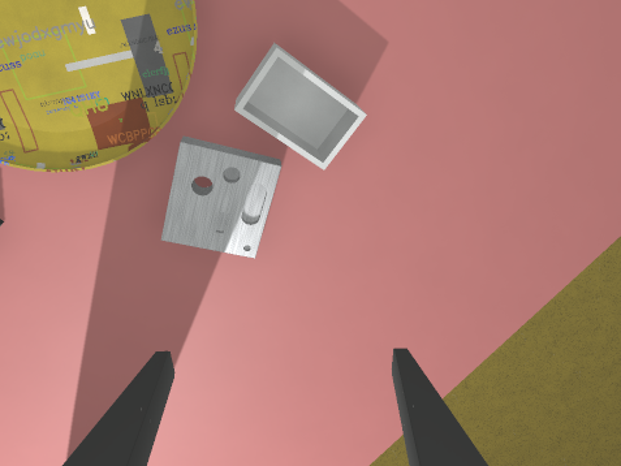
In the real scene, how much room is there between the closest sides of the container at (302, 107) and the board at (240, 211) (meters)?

0.023

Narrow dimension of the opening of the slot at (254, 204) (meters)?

0.017

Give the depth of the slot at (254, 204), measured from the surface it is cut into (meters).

0.005

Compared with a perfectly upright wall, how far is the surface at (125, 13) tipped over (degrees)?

90

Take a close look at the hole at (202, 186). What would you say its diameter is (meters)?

0.019

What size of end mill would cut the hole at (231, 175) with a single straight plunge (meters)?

0.015

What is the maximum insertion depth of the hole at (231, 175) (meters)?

0.008

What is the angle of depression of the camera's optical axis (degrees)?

61

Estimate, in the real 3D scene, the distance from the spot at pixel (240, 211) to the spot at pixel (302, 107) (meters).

0.110

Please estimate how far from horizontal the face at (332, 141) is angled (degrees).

87

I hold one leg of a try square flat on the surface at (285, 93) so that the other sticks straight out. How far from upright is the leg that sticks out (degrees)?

0

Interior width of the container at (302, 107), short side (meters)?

0.048

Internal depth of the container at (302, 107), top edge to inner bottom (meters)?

0.037

